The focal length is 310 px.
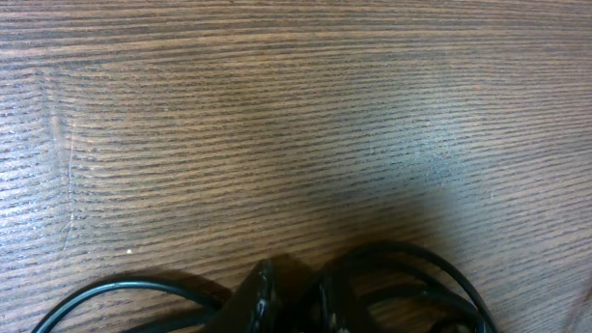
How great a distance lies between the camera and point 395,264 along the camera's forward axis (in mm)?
117

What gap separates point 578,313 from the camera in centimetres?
15.3

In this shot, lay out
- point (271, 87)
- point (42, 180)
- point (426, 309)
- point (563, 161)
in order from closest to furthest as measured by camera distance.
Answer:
point (42, 180), point (271, 87), point (426, 309), point (563, 161)

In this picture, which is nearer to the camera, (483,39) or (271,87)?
(271,87)

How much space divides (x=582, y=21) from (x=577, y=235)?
0.354 ft

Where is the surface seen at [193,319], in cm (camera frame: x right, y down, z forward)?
(-3.0, 4.5, 9.3)

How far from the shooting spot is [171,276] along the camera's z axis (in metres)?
0.092

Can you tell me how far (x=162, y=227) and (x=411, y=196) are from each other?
0.290 feet

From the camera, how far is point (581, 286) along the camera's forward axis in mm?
154

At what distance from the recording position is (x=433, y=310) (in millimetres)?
123

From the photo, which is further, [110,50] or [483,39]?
[483,39]

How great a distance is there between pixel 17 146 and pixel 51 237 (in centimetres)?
2.5

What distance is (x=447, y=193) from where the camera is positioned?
0.126 metres

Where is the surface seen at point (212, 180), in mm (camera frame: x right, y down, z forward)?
(-25, 4, 96)

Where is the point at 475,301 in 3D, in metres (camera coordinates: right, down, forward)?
(0.075, 0.057, 0.129)

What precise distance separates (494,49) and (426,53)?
0.038 m

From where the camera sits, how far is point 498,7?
135 mm

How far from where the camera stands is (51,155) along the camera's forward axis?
83mm

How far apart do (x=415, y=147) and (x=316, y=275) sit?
61 millimetres

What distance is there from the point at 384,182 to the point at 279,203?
1.61 inches

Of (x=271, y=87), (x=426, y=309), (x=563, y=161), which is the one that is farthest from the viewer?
(x=563, y=161)

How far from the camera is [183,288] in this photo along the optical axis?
92 millimetres

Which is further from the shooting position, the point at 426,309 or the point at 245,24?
the point at 426,309
